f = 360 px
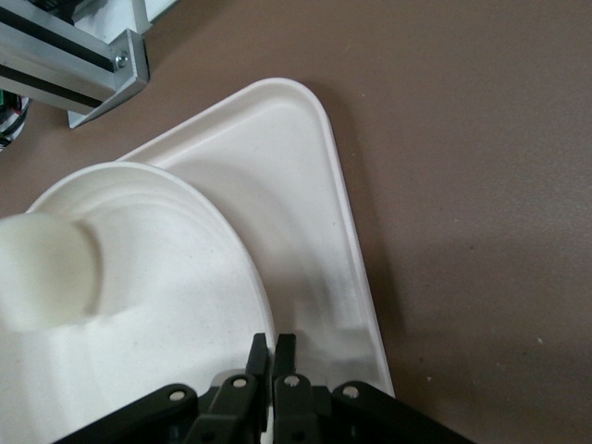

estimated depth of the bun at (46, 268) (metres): 0.18
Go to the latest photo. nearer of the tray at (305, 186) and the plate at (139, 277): tray
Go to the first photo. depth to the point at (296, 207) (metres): 0.17
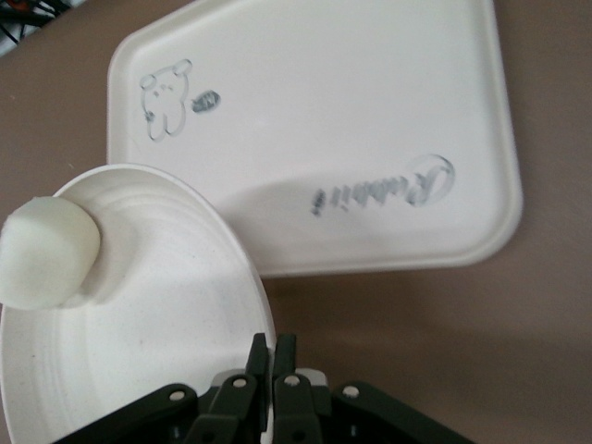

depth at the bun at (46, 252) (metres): 0.19
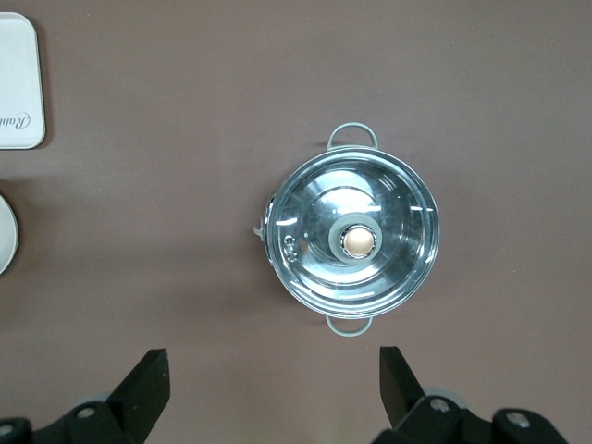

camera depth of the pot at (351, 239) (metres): 0.45
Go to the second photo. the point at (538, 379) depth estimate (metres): 0.18
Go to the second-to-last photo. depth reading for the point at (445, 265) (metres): 0.20
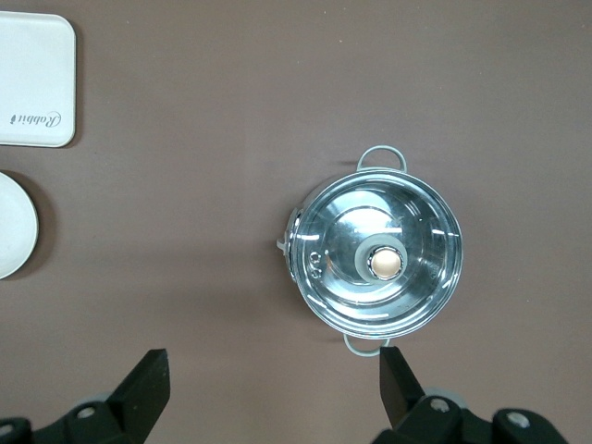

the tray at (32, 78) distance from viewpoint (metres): 0.61
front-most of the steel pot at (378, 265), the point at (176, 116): steel pot at (378, 265)
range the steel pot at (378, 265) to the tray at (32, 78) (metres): 0.65
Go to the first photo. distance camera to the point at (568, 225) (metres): 0.12
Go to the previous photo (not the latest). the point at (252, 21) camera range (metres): 0.60
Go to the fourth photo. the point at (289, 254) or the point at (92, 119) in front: point at (289, 254)
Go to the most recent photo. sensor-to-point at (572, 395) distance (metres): 0.65
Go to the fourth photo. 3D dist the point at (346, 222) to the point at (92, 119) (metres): 0.48
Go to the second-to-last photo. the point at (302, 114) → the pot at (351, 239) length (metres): 0.27
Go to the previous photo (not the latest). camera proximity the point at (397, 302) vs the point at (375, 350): point at (397, 302)
